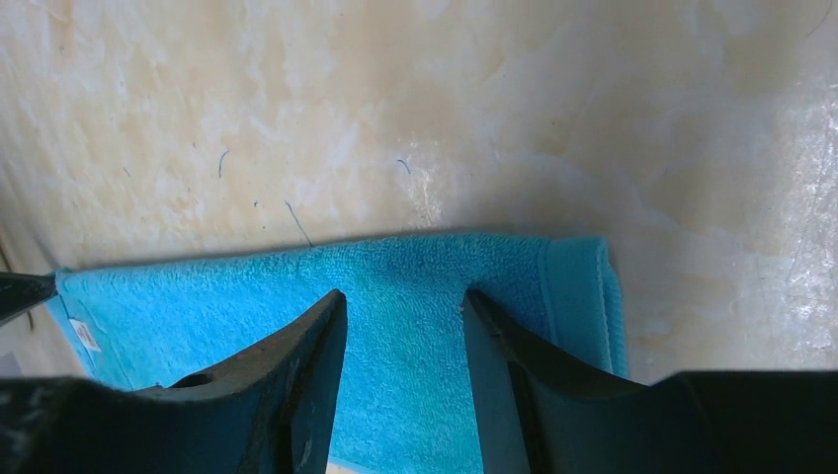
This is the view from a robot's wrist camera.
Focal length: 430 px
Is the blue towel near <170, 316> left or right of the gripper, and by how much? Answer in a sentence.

I'd say 16.1 cm left.

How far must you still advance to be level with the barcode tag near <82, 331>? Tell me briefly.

10.8 cm forward.

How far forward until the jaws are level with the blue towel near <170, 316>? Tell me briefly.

The blue towel near <170, 316>: 6.2 cm.

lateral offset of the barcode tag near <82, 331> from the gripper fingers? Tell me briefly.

30.8 cm left, roughly.

